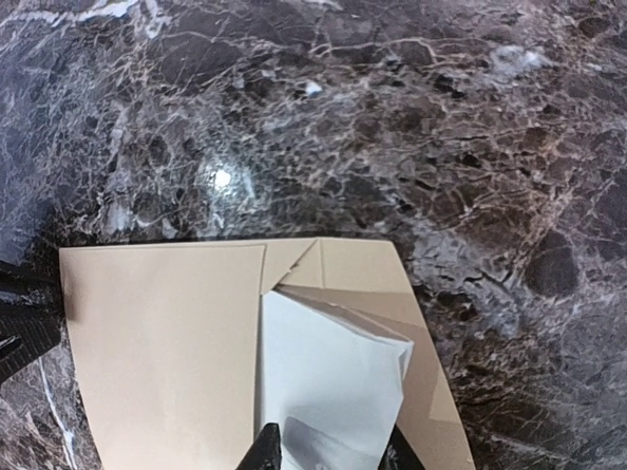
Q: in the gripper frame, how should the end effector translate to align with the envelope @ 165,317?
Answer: I'd say 5.3 centimetres left and 2.3 centimetres up.
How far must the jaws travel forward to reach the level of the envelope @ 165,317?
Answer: About 2.6 centimetres.
